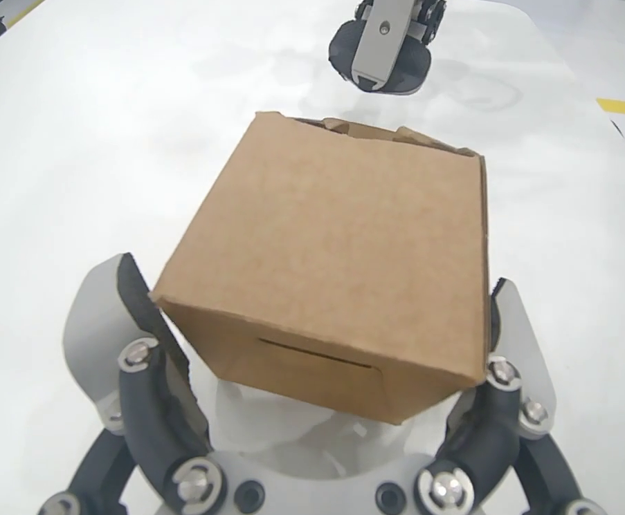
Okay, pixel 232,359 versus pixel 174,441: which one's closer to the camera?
pixel 174,441
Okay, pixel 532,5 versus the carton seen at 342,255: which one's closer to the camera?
the carton seen at 342,255
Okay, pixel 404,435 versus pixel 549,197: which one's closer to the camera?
pixel 404,435
